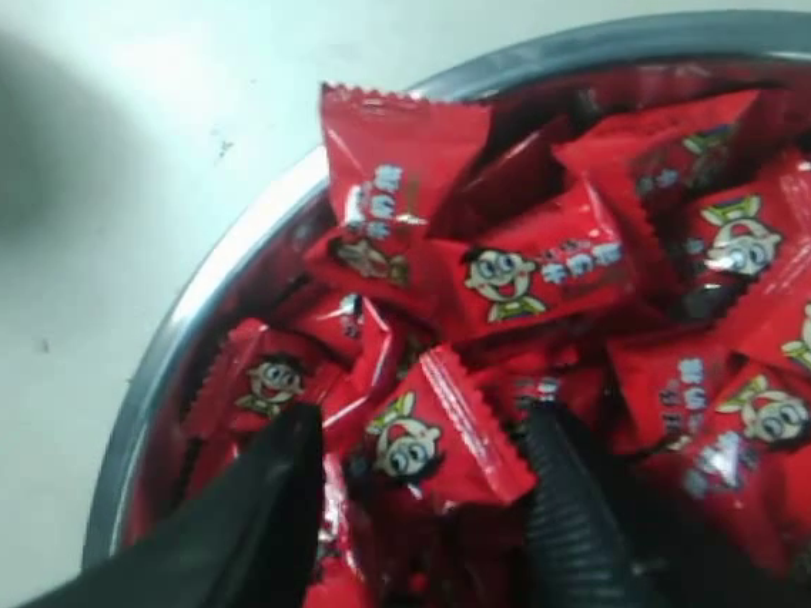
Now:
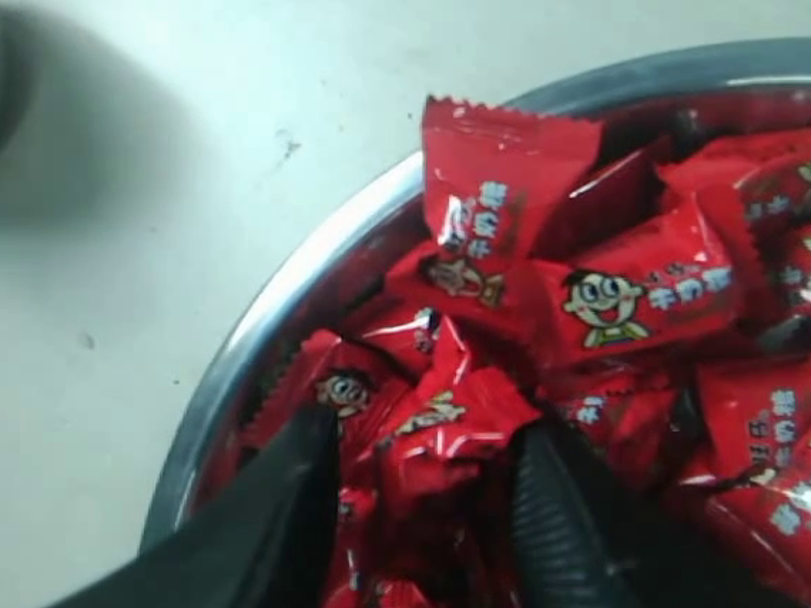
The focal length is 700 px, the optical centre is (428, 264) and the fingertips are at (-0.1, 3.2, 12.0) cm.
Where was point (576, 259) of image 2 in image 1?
[479, 238]
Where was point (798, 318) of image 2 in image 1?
[702, 287]
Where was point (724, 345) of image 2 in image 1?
[632, 316]
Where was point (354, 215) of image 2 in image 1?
[271, 206]
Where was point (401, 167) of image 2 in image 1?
[312, 156]
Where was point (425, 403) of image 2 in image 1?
[360, 387]
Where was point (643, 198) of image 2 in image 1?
[552, 177]
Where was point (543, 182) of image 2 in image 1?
[437, 165]
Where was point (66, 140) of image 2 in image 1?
[15, 153]
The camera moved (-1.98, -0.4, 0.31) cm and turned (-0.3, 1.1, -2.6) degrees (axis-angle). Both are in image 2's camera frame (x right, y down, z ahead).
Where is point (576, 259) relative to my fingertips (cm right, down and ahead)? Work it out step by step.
Same point in image 1: (479, 238)
Lens distortion: small
Corrected for the turn = (479, 238) rotated by (0.3, -1.1, 2.6) degrees = (467, 236)
Disparity in x = 467 - 576 = -109 px
Pixels from centre = 467 - 428 = 39 px
Depth = (focal length · move right - pixels from centre · move ahead) / disparity = (700 · (-1.98) - 39 · 0.31) / (-109) = (-1386 - 12.09) / (-109) = -1398.09 / (-109) = 12.8 cm
Right of the camera = (x - centre x) · depth / focal length = (576 - 428) · 12.8 / 700 = 2.7 cm
Down from the camera = (y - centre y) · depth / focal length = (259 - 264) · 12.8 / 700 = -0.1 cm
From the fingertips = (right, down, depth) - fingertips = (2.7, -0.1, 12.8) - (-0.1, 3.2, 12.0) = (2.8, -3.3, 0.8) cm
Between the fingers? no
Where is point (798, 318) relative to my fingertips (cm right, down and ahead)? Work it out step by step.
Same point in image 1: (702, 287)
Lens distortion: small
Corrected for the turn = (702, 287) rotated by (0.3, -1.1, 2.6) degrees = (685, 295)
Disparity in x = 685 - 798 = -113 px
Pixels from centre = 685 - 428 = 257 px
Depth = (focal length · move right - pixels from centre · move ahead) / disparity = (700 · (-1.98) - 257 · 0.31) / (-113) = (-1386 - 79.67) / (-113) = -1465.67 / (-113) = 13.0 cm
Right of the camera = (x - centre x) · depth / focal length = (798 - 428) · 13.0 / 700 = 6.9 cm
Down from the camera = (y - centre y) · depth / focal length = (318 - 264) · 13.0 / 700 = 1.0 cm
From the fingertips = (right, down, depth) - fingertips = (6.9, 1.0, 13.0) - (-0.1, 3.2, 12.0) = (7.0, -2.2, 1.0) cm
Between the fingers? no
